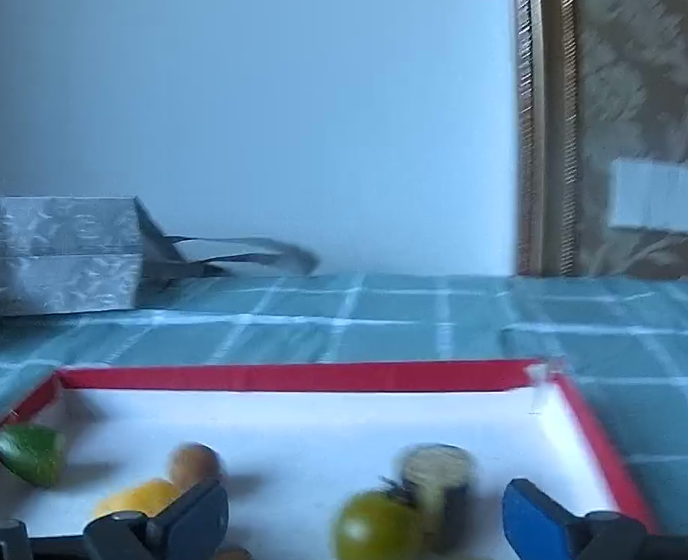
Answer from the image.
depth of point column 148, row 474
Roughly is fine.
277 mm.
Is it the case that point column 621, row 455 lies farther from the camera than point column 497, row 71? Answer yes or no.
No.
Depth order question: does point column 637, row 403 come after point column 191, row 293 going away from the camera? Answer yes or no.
No.
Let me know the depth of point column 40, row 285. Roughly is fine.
550 mm.
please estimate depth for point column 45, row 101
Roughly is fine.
816 mm.
